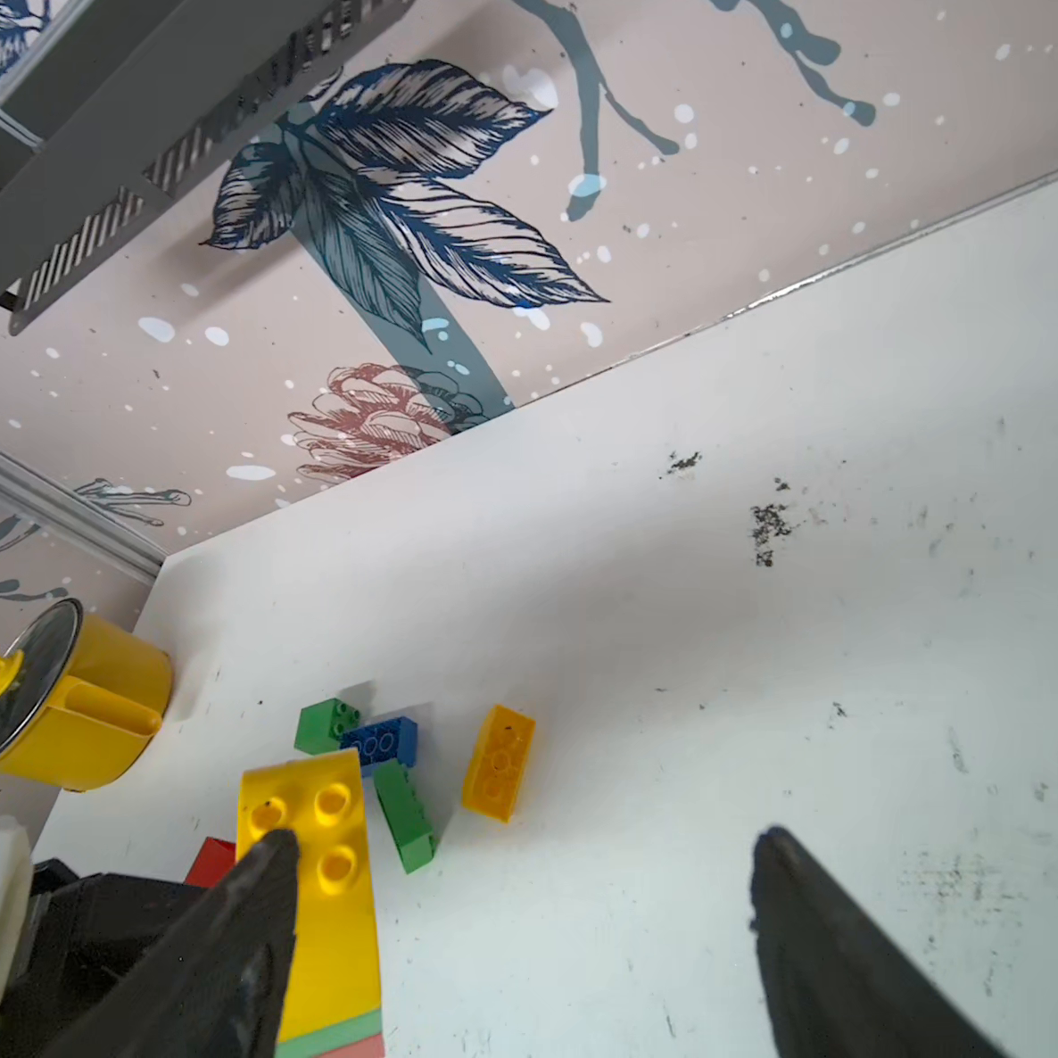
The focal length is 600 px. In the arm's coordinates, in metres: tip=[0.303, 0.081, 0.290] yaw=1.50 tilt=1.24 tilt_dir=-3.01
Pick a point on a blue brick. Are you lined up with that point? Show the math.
Blue brick: at (383, 739)
Going straight down, the gripper lands at: (836, 1011)
Offset right in the image ≈ -0.275 m
Offset up in the image ≈ 0.160 m
Image right, in the arm's axes = (cos(yaw), sin(yaw)) = (cos(1.50), sin(1.50)) = (0.071, 0.997)
Image up, in the arm's axes = (-sin(yaw), cos(yaw)) = (-0.997, 0.071)
Move = offset right × image right + offset up × image up = -0.275 × (0.071, 0.997) + 0.160 × (-0.997, 0.071) = (-0.179, -0.263) m
New position = tip + move = (0.303, 0.081) + (-0.179, -0.263) = (0.124, -0.182) m
Length of the move = √((-0.179)² + (-0.263)²) = 0.318 m
Lined up (within 0.02 m)? 0.318 ≥ 0.02, so no
